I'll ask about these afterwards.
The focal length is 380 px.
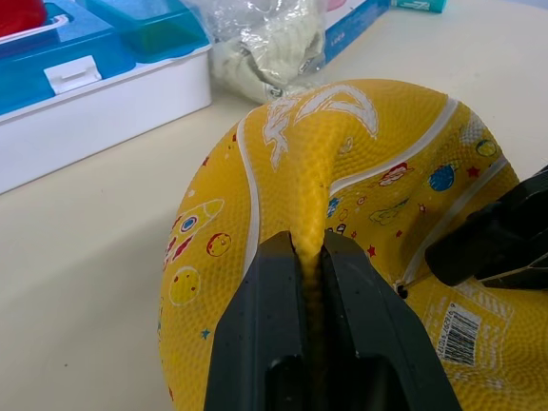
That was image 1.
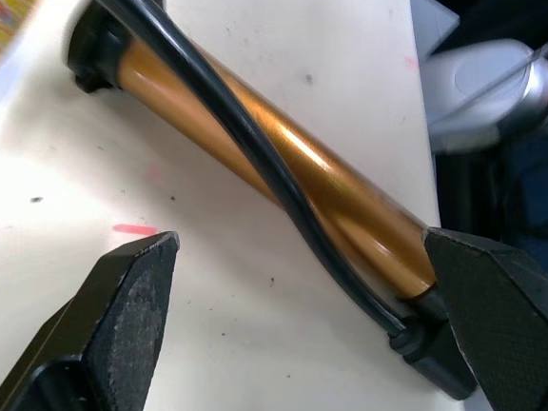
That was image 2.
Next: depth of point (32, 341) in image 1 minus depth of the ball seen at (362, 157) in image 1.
0.099 metres
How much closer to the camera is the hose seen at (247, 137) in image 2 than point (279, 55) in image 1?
0.261 metres
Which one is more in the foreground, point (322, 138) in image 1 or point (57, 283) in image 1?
point (322, 138) in image 1
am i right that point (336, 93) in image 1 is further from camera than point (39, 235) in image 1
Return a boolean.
false
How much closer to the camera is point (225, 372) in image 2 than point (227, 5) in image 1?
0.227 metres
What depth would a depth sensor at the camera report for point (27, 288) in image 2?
0.106 metres
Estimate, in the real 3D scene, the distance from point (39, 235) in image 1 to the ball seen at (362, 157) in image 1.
0.261 metres
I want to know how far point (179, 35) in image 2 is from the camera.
0.080 metres
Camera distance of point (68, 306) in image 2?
0.062 metres
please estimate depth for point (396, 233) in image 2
0.126 metres
